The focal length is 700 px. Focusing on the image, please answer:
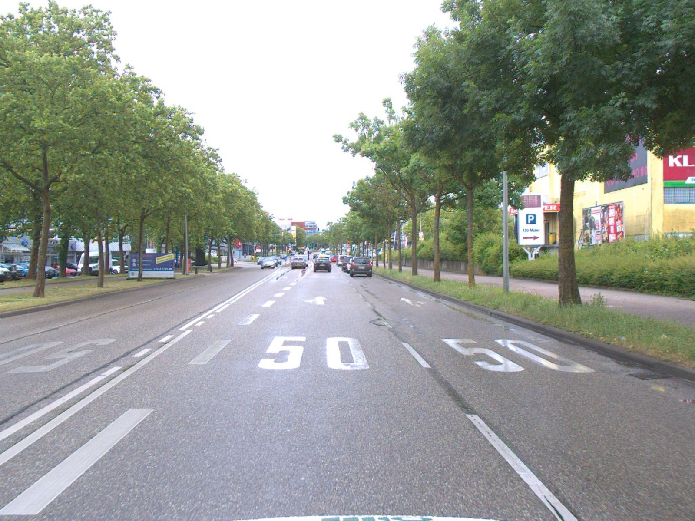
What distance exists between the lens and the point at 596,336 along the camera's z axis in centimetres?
1296

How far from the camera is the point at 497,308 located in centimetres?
2012

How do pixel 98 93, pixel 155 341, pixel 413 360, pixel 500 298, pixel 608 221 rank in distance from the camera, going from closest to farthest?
pixel 413 360
pixel 155 341
pixel 500 298
pixel 98 93
pixel 608 221

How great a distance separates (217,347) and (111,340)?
2680 millimetres

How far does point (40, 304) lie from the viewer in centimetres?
2505

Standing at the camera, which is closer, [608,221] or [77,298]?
[77,298]

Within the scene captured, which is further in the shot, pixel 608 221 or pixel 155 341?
pixel 608 221

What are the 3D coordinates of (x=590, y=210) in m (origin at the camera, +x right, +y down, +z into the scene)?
(18.23, -3.58, 52.78)

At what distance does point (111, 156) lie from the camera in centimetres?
3173

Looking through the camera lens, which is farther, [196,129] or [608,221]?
[608,221]

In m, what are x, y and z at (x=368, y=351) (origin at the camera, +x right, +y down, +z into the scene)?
(0.33, 1.41, 11.43)

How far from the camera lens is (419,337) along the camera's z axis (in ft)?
44.8

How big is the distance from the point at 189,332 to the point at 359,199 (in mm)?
49881

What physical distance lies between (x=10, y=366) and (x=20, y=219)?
1581 inches

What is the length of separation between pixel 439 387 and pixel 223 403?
2579 millimetres

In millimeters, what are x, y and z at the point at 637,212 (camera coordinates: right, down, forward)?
(20237, -3232, 49215)

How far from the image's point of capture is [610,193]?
176 feet

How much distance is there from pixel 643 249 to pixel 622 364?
68.6 feet

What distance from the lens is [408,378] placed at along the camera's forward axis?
8.97 meters

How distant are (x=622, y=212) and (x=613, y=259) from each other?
2030cm

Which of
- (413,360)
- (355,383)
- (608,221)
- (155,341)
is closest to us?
(355,383)

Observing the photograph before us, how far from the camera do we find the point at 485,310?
21.2 m

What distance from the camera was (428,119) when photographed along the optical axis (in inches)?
684
